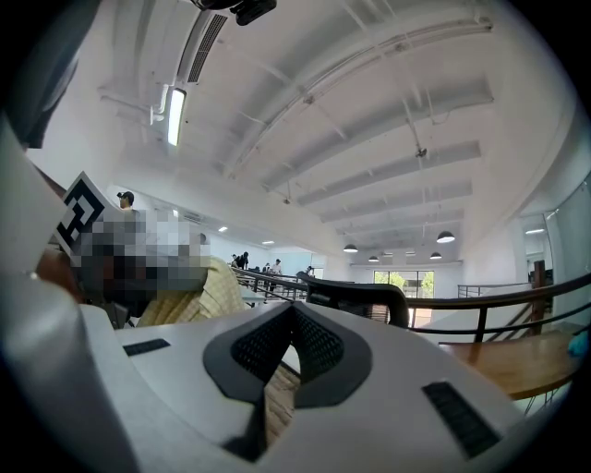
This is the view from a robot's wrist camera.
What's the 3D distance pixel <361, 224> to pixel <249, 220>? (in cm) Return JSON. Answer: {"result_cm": 387.6}
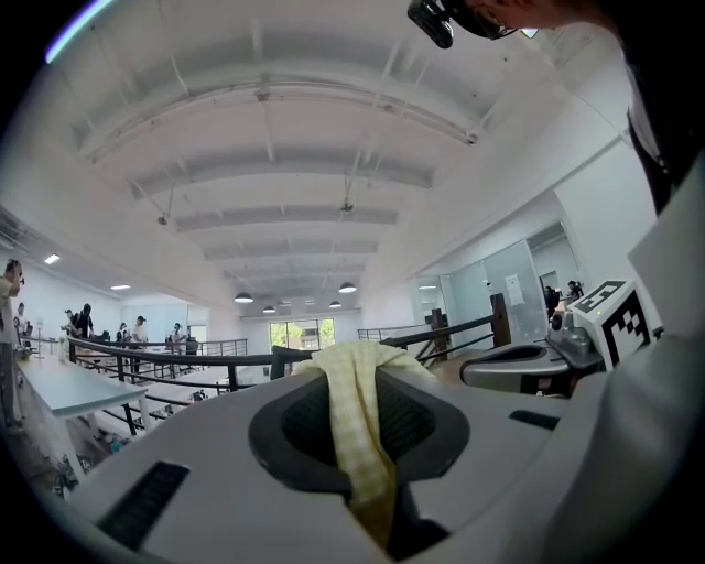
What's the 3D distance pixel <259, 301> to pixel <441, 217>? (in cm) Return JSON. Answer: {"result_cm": 617.3}
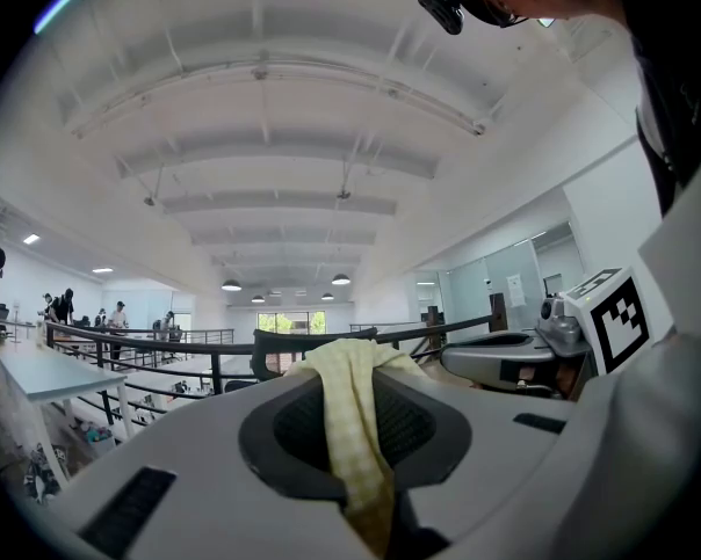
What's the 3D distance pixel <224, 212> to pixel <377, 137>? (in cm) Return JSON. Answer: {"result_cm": 319.7}
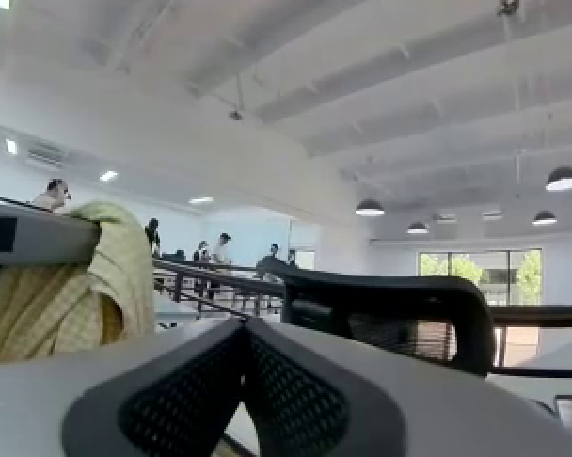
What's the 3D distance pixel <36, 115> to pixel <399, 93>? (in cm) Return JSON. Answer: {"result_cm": 477.1}
